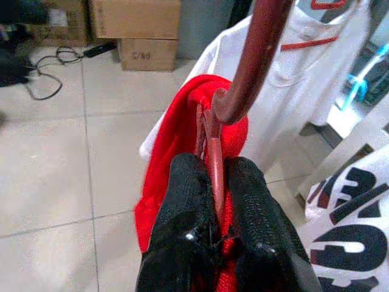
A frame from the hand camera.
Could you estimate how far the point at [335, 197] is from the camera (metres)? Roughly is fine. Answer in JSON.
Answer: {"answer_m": 0.39}
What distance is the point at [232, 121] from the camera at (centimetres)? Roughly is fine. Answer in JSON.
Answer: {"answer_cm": 6}
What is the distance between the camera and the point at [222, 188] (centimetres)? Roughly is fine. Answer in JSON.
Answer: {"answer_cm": 7}
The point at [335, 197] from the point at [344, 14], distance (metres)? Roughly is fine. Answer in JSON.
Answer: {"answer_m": 0.29}
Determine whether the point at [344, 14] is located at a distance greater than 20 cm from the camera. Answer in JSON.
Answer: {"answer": true}
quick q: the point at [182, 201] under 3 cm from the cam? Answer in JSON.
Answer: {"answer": false}
